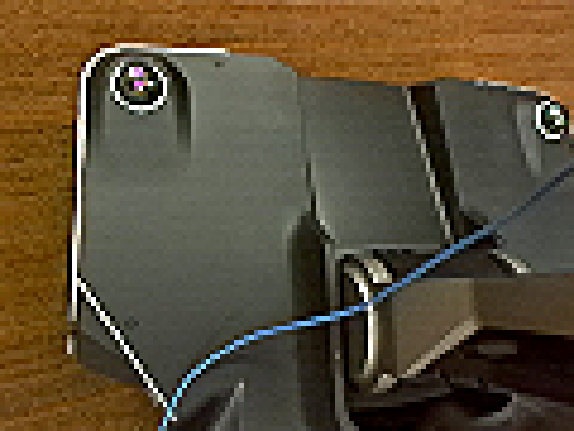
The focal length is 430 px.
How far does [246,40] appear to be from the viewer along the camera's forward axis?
0.790m

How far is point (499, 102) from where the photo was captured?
1.944 ft

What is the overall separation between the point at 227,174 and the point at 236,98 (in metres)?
0.087

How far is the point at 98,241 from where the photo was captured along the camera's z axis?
0.395 m

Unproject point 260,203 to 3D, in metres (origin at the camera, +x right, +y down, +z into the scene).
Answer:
(-0.026, -0.012, 0.441)

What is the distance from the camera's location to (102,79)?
1.406ft

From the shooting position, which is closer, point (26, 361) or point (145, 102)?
point (145, 102)

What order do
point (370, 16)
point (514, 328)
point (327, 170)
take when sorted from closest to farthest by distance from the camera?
point (514, 328), point (327, 170), point (370, 16)

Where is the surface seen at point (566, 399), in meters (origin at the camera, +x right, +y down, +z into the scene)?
(0.159, 0.105, 0.238)

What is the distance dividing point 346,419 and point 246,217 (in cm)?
20.5

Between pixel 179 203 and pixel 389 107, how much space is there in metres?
0.313

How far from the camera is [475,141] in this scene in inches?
22.14

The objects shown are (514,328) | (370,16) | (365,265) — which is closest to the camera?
(514,328)

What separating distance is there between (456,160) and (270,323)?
31.9 cm

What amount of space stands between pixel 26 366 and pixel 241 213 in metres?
0.414

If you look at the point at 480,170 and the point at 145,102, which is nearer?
the point at 145,102

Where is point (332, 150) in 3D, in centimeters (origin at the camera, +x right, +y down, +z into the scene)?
(5.5, -7.7, 51.9)

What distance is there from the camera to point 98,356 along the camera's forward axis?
38.8 centimetres

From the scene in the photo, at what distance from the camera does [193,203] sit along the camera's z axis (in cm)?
42.6

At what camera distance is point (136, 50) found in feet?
1.451

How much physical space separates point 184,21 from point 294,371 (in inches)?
24.62

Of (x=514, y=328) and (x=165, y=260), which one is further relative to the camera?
(x=165, y=260)

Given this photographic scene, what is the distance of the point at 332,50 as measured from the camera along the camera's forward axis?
83.5 cm
